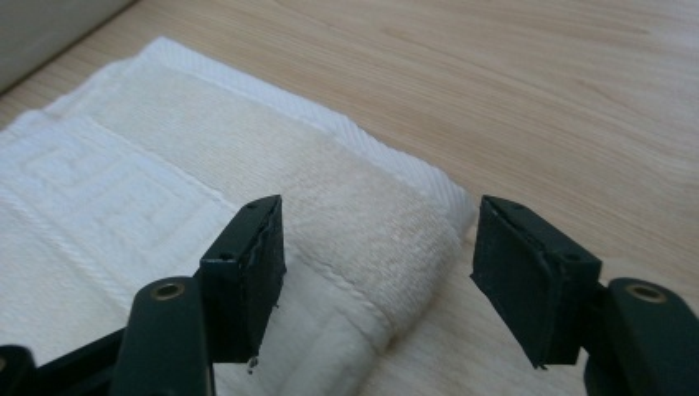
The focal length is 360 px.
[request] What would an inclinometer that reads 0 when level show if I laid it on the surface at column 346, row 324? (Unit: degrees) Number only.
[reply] 28
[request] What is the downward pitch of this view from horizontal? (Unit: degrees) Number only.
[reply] 58
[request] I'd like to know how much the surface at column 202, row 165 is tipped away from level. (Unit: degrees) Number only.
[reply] 5
